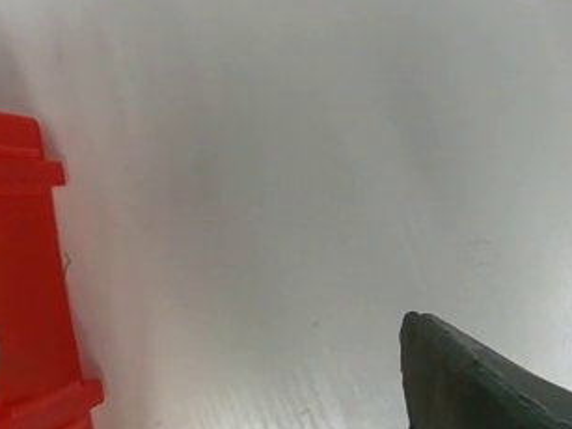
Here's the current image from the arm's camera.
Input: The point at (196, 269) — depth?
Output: 0.309 m
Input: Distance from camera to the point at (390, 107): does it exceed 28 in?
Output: nope
